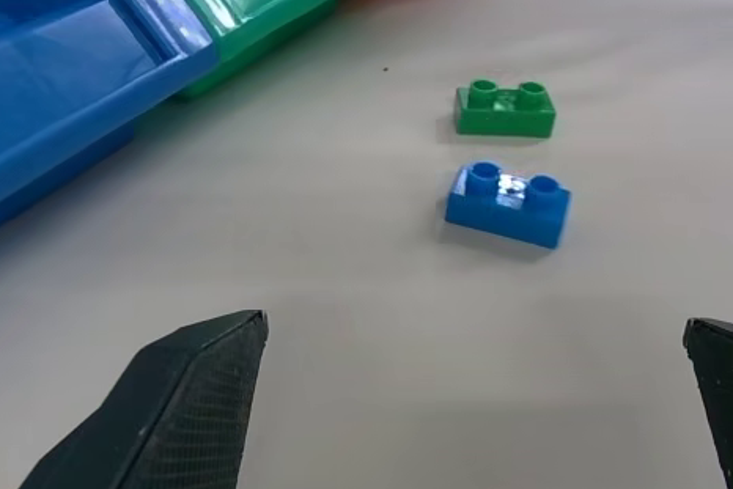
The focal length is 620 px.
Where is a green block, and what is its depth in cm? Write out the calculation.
Pixel: (489, 110)
Opposite edges: (456, 107), (554, 110)
Size in the image = √((554 - 456)² + (110 - 107)²) = 98 px
True size ≈ 3.3 cm
Distance = focal length · true size / size in the image = 620 · 3.3 / 98 = 20.9 cm
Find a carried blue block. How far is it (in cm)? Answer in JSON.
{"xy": [63, 32], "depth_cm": 14.3}
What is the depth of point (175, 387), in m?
0.07
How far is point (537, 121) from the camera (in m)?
0.21
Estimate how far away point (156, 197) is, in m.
0.18
